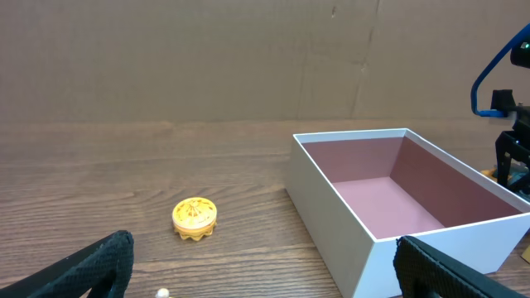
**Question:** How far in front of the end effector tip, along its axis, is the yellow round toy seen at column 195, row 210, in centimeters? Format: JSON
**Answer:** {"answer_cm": 18.3}

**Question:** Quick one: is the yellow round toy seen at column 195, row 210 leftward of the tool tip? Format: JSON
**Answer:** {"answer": true}

